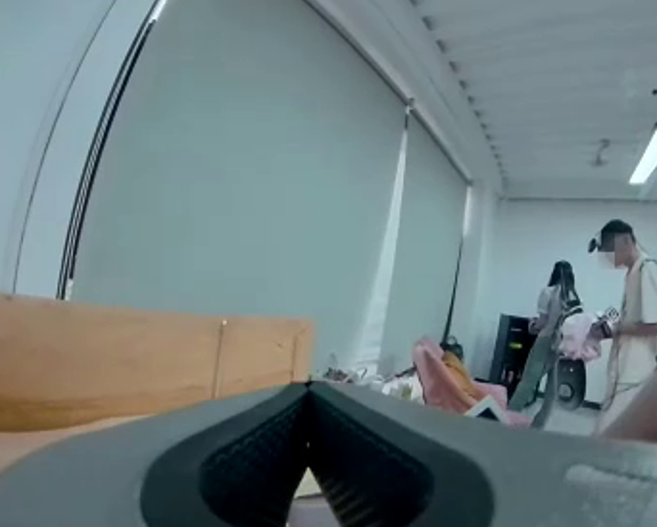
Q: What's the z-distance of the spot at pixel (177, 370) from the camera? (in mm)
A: 710 mm
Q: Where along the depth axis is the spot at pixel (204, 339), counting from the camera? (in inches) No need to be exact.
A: 30 in
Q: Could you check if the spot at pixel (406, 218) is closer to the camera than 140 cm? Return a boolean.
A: False
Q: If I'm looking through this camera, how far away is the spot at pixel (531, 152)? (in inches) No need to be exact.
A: 112 in
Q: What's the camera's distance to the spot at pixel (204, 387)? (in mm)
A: 775 mm
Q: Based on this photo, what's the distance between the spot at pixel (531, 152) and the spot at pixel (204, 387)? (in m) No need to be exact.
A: 3.77 m
